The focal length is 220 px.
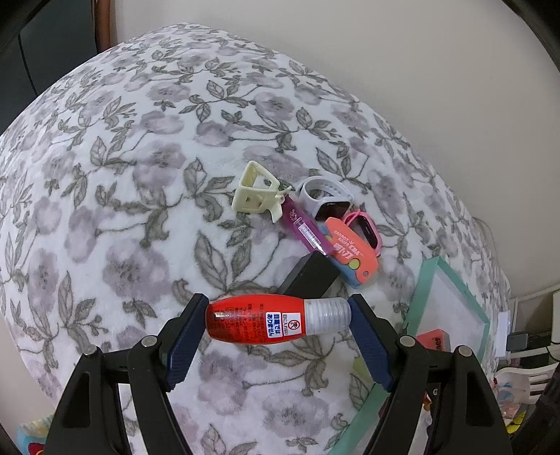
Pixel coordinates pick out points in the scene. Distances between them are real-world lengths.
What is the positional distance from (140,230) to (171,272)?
5.5 cm

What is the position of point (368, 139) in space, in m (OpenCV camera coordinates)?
(0.151, -0.151, 0.335)

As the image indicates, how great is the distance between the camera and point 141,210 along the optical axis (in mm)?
194

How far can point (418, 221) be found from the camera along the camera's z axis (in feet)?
0.965

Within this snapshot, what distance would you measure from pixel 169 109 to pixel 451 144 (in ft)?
1.731

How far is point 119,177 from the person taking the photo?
0.199 metres

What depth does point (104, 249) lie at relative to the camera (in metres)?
0.168

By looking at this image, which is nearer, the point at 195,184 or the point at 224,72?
the point at 195,184

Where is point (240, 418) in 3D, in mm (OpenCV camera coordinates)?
(-36, 176, 146)

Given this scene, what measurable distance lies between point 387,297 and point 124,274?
28.7 cm

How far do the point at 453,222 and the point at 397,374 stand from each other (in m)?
0.411

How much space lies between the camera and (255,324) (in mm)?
101

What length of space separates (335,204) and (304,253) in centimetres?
6.1

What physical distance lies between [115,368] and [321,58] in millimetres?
567

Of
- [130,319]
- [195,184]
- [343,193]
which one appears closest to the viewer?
[130,319]

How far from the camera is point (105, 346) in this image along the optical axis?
135 mm

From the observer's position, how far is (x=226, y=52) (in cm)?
34.8

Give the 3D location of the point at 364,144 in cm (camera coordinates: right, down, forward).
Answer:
(13.7, -13.6, 32.6)

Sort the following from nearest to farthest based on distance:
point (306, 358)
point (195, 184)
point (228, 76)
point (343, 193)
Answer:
point (306, 358) < point (195, 184) < point (343, 193) < point (228, 76)

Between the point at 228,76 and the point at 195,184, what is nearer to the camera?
the point at 195,184

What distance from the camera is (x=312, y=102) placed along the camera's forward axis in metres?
0.333

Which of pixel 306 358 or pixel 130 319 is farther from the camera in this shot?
pixel 306 358

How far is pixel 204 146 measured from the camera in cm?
23.7
